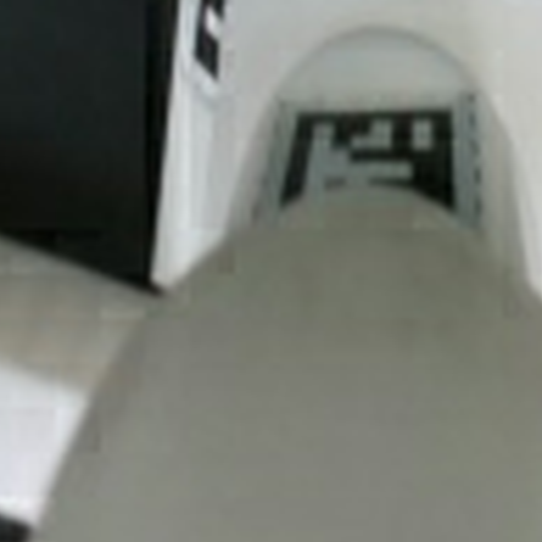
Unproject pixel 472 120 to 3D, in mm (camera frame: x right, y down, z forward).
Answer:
(26, -11, 110)

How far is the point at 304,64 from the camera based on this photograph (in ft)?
0.40

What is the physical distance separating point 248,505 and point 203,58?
127mm

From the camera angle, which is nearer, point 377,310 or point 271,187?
point 377,310

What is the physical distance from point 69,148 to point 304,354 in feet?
0.47

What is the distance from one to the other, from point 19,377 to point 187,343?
0.12 metres

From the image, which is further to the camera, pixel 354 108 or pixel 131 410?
pixel 354 108

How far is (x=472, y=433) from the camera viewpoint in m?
0.06

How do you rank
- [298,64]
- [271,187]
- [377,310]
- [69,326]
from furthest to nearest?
[69,326] → [298,64] → [271,187] → [377,310]

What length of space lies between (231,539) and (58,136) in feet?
0.49

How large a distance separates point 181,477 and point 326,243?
17 mm

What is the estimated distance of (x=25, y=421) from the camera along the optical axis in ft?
0.61

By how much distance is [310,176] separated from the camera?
104mm

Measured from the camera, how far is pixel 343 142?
0.358 feet

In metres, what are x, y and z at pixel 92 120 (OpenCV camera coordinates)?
(-0.040, -0.019, 0.201)

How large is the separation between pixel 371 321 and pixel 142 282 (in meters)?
0.14

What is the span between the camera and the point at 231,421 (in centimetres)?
6.8

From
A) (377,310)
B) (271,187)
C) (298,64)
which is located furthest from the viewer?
(298,64)

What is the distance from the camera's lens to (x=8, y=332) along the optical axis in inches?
7.37

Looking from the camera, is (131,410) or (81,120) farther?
(81,120)

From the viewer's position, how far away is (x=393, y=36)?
121 mm

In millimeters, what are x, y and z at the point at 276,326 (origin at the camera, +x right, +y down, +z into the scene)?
(0, 2, 71)

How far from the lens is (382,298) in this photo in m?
0.07
